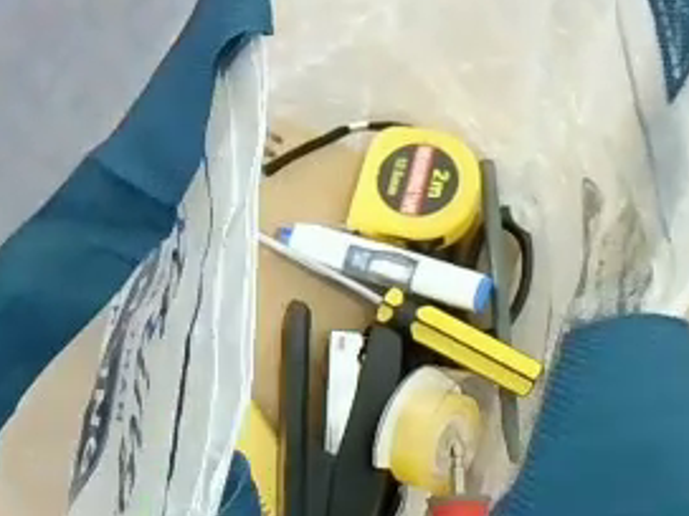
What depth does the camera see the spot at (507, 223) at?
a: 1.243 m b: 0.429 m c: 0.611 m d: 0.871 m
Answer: b
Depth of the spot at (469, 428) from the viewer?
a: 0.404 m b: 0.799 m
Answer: a
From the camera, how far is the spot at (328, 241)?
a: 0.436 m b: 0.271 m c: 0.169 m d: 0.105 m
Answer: a
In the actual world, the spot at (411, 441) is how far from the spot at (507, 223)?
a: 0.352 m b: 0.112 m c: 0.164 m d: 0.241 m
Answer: b
